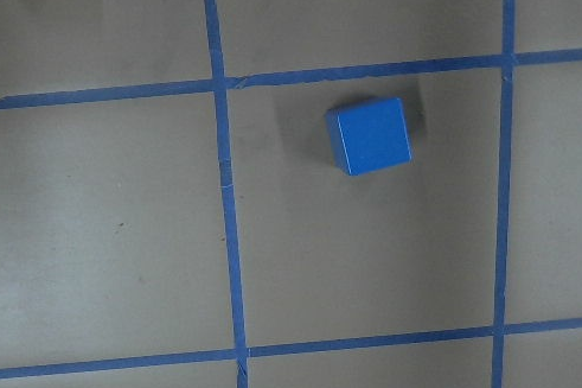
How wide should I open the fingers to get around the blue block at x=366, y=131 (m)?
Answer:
0.056 metres
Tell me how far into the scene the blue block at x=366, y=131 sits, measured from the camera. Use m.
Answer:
0.410 metres
